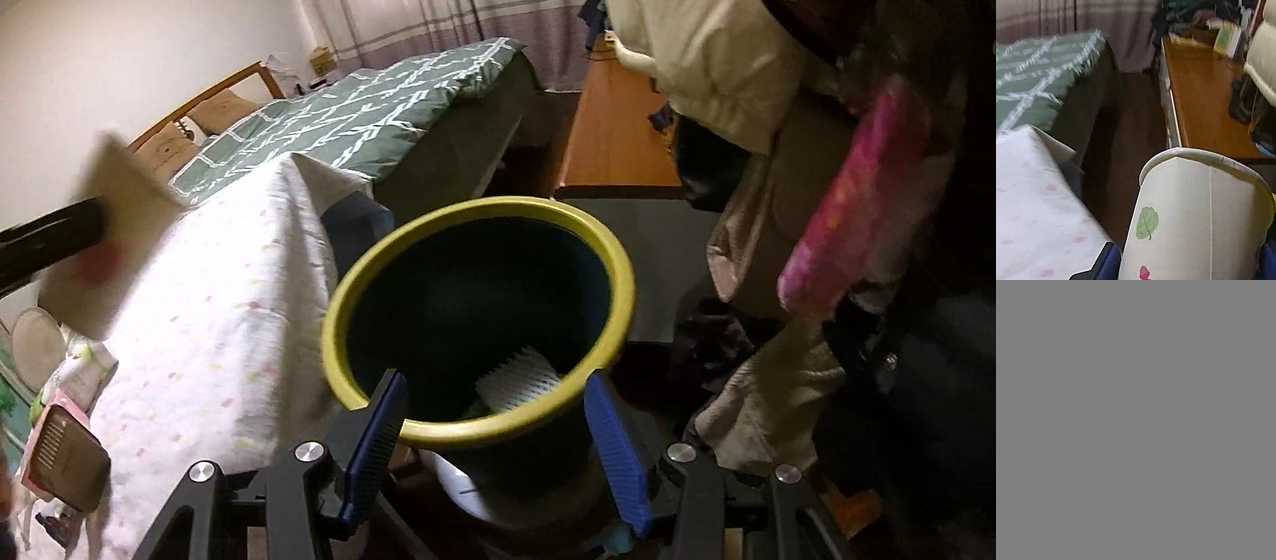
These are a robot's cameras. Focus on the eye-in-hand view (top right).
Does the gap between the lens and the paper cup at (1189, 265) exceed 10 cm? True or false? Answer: False.
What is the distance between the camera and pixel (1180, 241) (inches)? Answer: 3.5
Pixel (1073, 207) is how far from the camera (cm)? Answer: 30.9
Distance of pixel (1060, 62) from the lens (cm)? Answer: 138.6
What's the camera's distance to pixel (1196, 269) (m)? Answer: 0.084
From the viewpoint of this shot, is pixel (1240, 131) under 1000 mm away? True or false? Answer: True.
